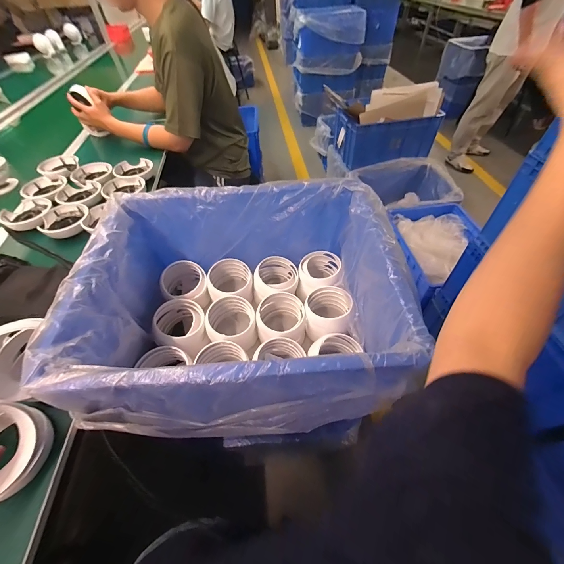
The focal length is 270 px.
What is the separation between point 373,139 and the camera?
1596 mm

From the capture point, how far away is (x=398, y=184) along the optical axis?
5.876ft

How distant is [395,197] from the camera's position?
6.076ft

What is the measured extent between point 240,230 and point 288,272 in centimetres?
19.4

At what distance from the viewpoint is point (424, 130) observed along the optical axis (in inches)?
62.07

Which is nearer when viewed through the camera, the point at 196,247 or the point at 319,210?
the point at 319,210

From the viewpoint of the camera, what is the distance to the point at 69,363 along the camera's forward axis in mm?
362

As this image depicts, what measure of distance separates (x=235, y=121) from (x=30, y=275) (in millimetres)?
904

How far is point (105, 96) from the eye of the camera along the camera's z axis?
1.044m

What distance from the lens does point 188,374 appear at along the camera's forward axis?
0.338 m

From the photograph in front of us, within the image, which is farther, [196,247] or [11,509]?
[196,247]

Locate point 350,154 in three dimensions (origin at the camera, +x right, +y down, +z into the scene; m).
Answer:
(0.427, -0.800, 1.664)

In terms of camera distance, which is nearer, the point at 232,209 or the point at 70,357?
the point at 70,357

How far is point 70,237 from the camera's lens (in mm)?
684

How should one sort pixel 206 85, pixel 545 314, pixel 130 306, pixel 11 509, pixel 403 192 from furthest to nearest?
pixel 403 192
pixel 206 85
pixel 130 306
pixel 11 509
pixel 545 314

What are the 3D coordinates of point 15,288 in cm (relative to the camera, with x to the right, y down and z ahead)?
(-51.8, 1.3, 51.4)

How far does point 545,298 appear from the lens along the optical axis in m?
0.212

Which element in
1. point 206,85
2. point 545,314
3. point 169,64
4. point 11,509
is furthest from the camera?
point 206,85

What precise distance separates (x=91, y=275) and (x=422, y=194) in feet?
6.224

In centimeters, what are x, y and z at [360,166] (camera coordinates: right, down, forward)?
(49.9, -73.4, 168.8)

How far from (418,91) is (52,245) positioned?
5.887ft

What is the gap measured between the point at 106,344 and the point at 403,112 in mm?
1786

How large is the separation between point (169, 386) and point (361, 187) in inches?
20.00
